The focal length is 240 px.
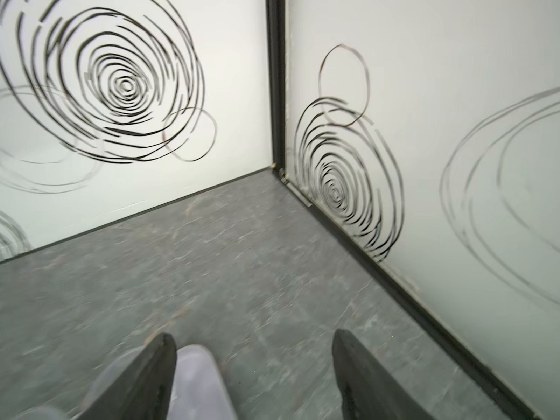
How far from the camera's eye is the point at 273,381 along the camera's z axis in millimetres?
279

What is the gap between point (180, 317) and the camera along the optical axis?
1.104ft

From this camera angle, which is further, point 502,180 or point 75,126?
point 75,126

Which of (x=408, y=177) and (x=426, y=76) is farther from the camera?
(x=408, y=177)

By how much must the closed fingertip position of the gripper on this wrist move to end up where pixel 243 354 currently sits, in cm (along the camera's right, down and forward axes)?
(-3.6, 12.4, 20.7)

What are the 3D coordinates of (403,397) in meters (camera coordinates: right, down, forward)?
(0.031, 0.045, 0.065)

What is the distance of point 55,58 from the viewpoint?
349mm

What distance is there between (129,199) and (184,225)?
0.17 metres

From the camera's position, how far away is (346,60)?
373 mm

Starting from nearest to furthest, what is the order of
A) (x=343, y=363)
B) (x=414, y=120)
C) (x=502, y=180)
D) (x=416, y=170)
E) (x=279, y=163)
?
(x=343, y=363) < (x=502, y=180) < (x=414, y=120) < (x=416, y=170) < (x=279, y=163)

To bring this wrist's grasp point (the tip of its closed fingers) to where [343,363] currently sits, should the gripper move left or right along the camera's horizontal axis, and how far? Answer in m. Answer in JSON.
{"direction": "right", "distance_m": 0.034}

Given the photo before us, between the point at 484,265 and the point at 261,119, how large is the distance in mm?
479

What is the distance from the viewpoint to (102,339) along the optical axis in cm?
31.1

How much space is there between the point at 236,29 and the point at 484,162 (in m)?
0.46

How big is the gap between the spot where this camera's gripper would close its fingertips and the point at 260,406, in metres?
0.23

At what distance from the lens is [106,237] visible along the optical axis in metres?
0.46

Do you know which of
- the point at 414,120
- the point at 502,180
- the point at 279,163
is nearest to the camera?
the point at 502,180

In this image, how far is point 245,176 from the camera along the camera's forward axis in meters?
0.64

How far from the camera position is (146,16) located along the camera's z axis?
0.38 m

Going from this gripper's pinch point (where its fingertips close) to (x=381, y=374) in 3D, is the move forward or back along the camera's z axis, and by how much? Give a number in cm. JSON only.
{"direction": "back", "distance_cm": 2.2}

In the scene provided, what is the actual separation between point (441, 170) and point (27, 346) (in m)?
0.60

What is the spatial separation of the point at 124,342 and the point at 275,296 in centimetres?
22.2

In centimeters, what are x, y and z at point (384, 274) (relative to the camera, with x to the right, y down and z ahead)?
(17.7, 10.4, 43.2)

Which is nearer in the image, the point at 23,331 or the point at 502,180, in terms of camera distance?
the point at 502,180

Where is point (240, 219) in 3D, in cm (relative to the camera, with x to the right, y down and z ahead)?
(-8.7, 1.9, 49.1)

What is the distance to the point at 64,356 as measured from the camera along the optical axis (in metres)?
0.29

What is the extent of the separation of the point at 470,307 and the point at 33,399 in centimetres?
55.4
